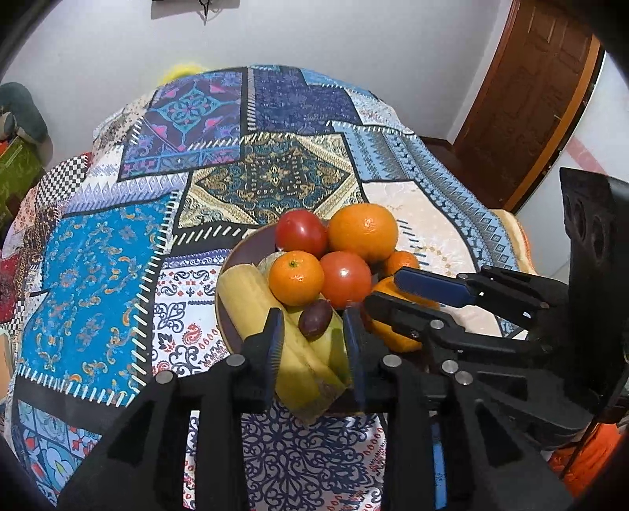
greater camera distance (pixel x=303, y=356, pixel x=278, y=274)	Pixel x=278, y=274.
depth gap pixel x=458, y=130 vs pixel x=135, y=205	55.4 inches.
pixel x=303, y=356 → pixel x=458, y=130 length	90.5 inches.
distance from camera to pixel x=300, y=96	15.5 inches.
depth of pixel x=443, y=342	3.5 inches.
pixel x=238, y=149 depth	12.4 inches.
